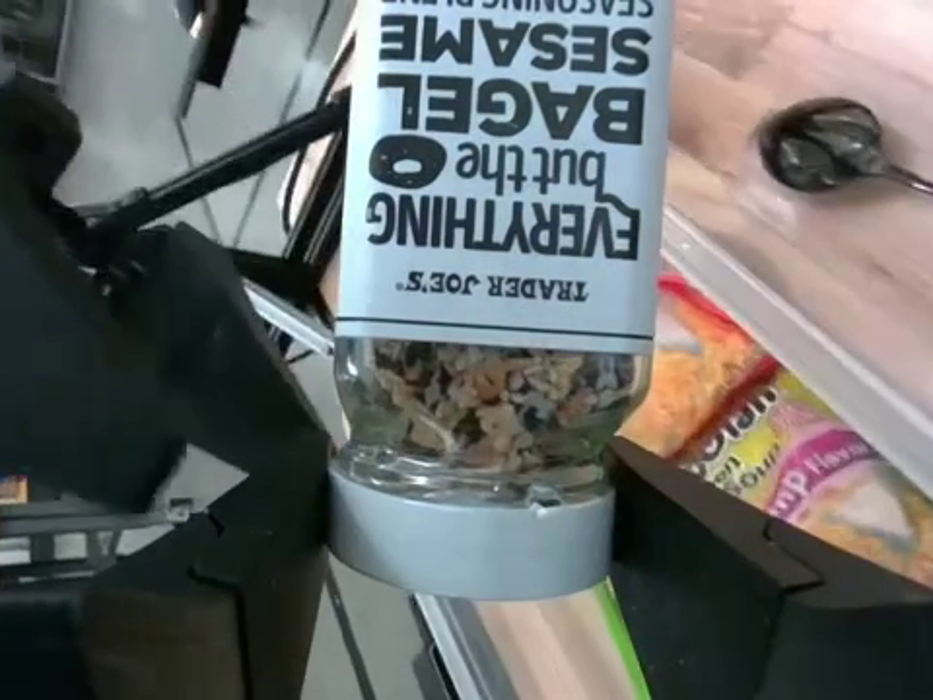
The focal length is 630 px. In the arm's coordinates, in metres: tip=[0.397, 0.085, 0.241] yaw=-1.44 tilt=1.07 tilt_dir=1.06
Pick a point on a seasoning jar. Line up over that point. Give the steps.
Seasoning jar: at (494, 292)
Going straight down, the gripper lands at: (877, 468)
Gap right in the image ~ 0.027 m, after correcting for the viewing angle (in raw pixels, the point is left of the landing spot)
Gap up in the image ~ 0.020 m
Image right, in the arm's axes = (cos(yaw), sin(yaw)) = (cos(-1.44), sin(-1.44)) = (0.130, -0.991)
Image up, in the arm's axes = (-sin(yaw), cos(yaw)) = (0.991, 0.130)
Move = gap right * image right + gap up * image up = 0.027 * (0.130, -0.991) + 0.020 * (0.991, 0.130) = (0.023, -0.024) m
Goal = tip + move = (0.397, 0.085) + (0.023, -0.024) = (0.420, 0.061) m
Distance to move = sqrt(0.023**2 + (-0.024)**2) = 0.033 m
Lined up before the move (within 0.02 m)? 0.033 >= 0.02, so no
